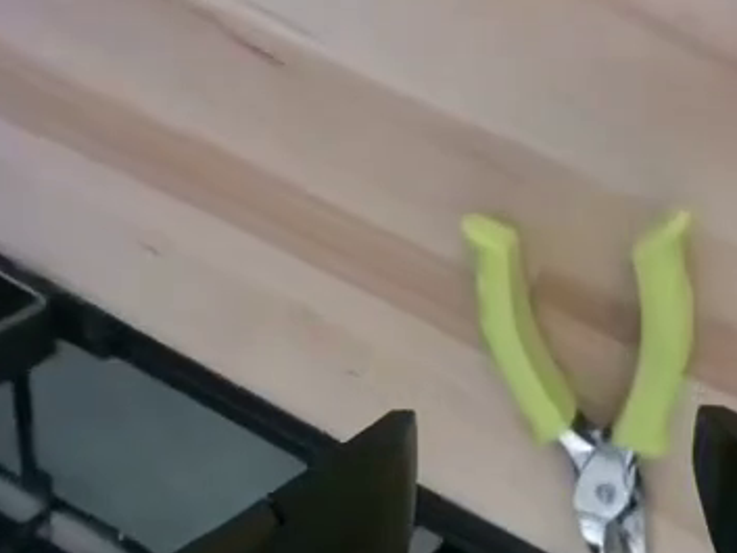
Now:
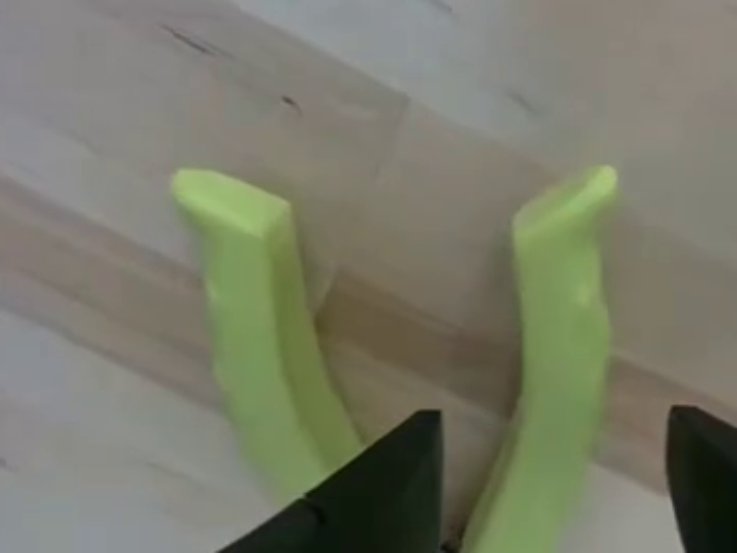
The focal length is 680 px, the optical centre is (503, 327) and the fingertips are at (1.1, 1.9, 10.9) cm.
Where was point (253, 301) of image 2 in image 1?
[501, 289]
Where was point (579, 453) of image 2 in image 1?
[676, 377]
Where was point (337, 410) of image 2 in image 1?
[544, 350]
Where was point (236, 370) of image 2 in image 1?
[493, 330]
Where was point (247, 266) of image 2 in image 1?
[498, 270]
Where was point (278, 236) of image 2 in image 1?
[514, 252]
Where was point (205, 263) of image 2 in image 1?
[476, 269]
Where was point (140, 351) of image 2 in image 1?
[433, 313]
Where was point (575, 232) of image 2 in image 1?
[667, 250]
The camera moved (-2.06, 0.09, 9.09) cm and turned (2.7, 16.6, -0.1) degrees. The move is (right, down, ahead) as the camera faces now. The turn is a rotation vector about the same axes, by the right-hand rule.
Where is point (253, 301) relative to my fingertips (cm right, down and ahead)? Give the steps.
In image 1: (501, 289)
Lens distortion: small
With the camera's turn undone = (501, 289) rotated by (-2.7, -16.6, 0.1) degrees = (298, 320)
Shift in x = 298 - 253 = 45 px
Pixels from centre = 298 - 503 = -205 px
Depth = (focal length · move right - pixels from centre · move ahead) / shift = (680 · (-2.06) - (-205) · 9.09) / 45 = (-1400.8 - (-1863.45)) / 45 = 462.65 / 45 = 10.3 cm
Right of the camera = (x - centre x) · depth / focal length = (253 - 503) · 10.3 / 680 = -3.8 cm
Down from the camera = (y - centre y) · depth / focal length = (301 - 327) · 10.3 / 680 = -0.4 cm
From the fingertips = (right, down, depth) - fingertips = (-3.8, -0.4, 10.3) - (1.1, 1.9, 10.9) = (-4.9, -2.3, -0.6) cm
Would the fingertips close on that exact spot? no
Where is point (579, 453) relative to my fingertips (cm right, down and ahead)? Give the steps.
In image 1: (676, 377)
Lens distortion: small
With the camera's turn undone = (676, 377) rotated by (-2.7, -16.6, 0.1) degrees = (476, 408)
Shift in x = 476 - 579 = -103 px
Pixels from centre = 476 - 503 = -27 px
Depth = (focal length · move right - pixels from centre · move ahead) / shift = (680 · (-2.06) - (-27) · 9.09) / (-103) = (-1400.8 - (-245.43)) / (-103) = -1155.37 / (-103) = 11.2 cm
Right of the camera = (x - centre x) · depth / focal length = (579 - 503) · 11.2 / 680 = 1.3 cm
Down from the camera = (y - centre y) · depth / focal length = (453 - 327) · 11.2 / 680 = 2.1 cm
From the fingertips = (right, down, depth) - fingertips = (1.3, 2.1, 11.2) - (1.1, 1.9, 10.9) = (0.2, 0.2, 0.3) cm
Would the fingertips close on that exact spot? yes
